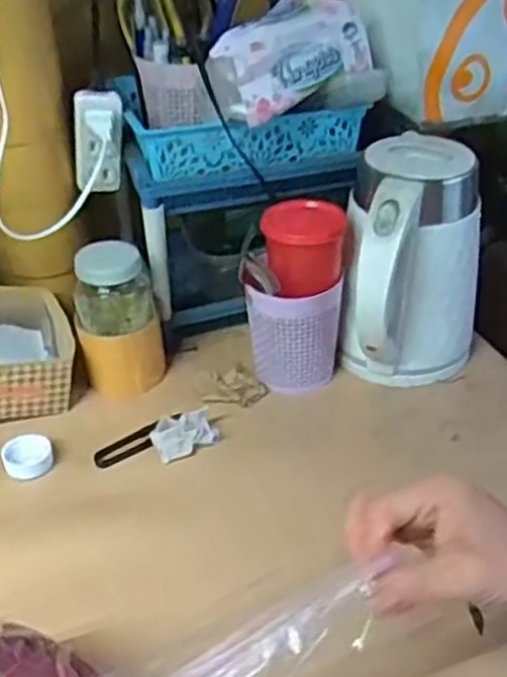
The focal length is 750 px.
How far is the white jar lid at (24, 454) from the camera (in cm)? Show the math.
Edges: (0, 456), (55, 456)
Real span ≈ 5.0 cm
Apparent span = 55 - 0 = 55 px
Depth = focal length × real span / apparent span = 750 × 5.0 / 55 = 68.2 cm
